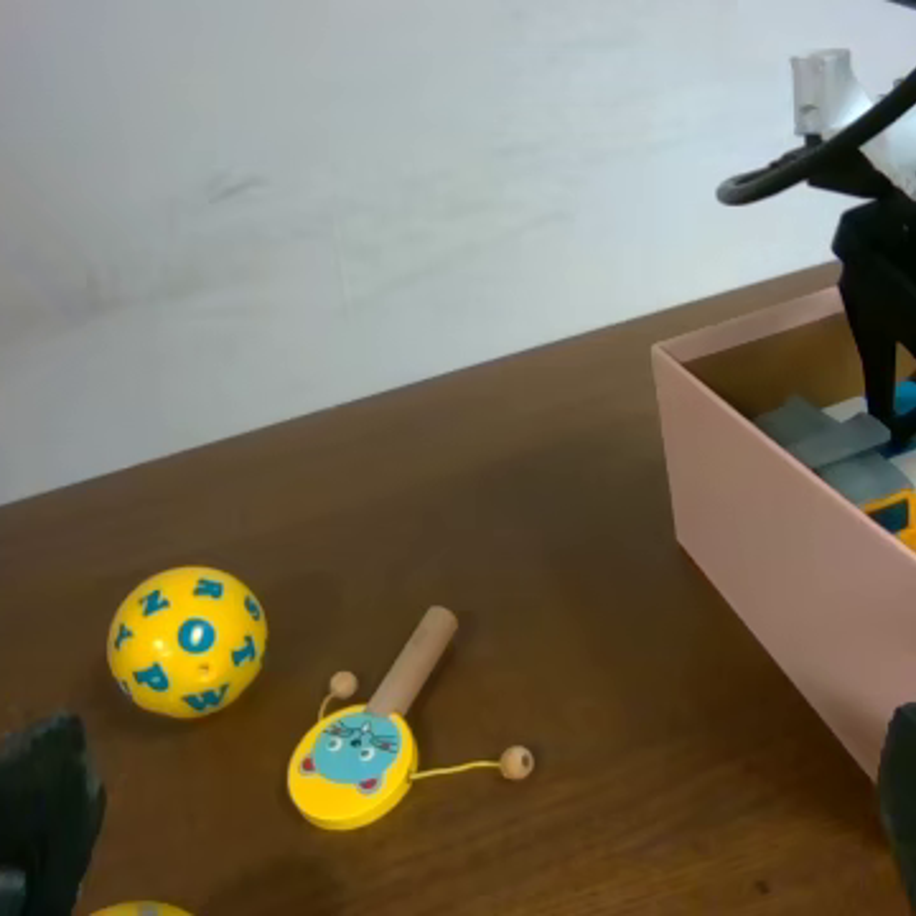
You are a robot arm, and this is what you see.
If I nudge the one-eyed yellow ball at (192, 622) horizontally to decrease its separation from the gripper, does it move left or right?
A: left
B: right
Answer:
B
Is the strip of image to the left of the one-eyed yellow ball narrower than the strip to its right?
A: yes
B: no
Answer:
A
